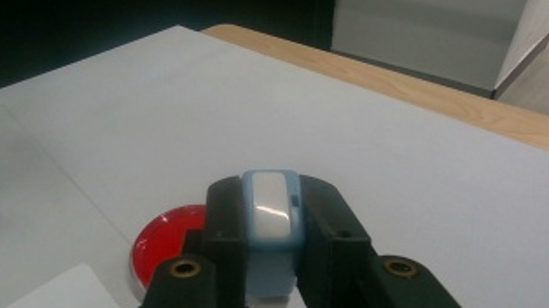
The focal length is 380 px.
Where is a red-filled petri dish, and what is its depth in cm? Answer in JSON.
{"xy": [158, 245], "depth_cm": 24.9}
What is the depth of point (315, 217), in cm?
8.2
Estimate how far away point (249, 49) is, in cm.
51.8
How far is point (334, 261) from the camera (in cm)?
7.5
